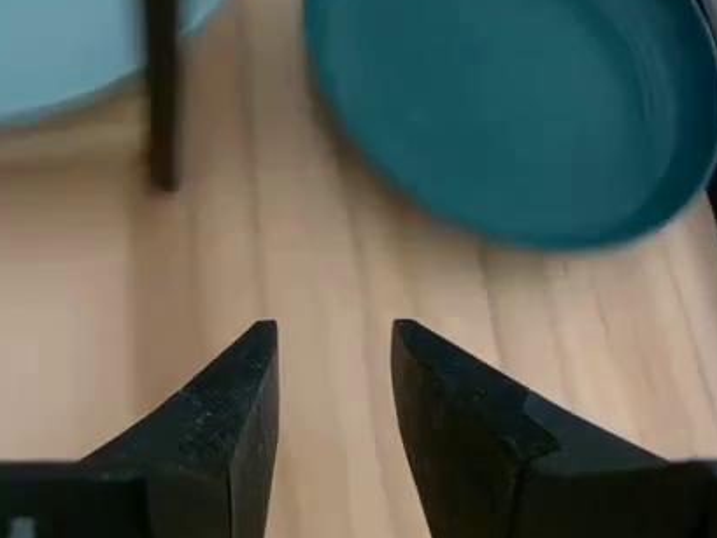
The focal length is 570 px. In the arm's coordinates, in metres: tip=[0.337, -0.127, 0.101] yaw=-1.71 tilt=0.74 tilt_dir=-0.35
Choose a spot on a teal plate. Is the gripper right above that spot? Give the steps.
Teal plate: at (511, 72)
Where the gripper would land: (258, 394)
Gap right in the picture ≈ 0.119 m
Gap up in the picture ≈ 0.154 m
Picture right, in the arm's axes = (cos(yaw), sin(yaw)) = (cos(-1.71), sin(-1.71)) = (-0.139, -0.990)
Picture up, in the arm's axes = (-sin(yaw), cos(yaw)) = (0.990, -0.139)
Move = gap right * picture right + gap up * picture up = 0.119 * (-0.139, -0.990) + 0.154 * (0.990, -0.139) = (0.136, -0.139) m
Goal = tip + move = (0.337, -0.127) + (0.136, -0.139) = (0.473, -0.266) m
Length of the move = sqrt(0.136^2 + (-0.139)^2) = 0.194 m
Lined up (within 0.02 m)? 0.194 >= 0.02, so no
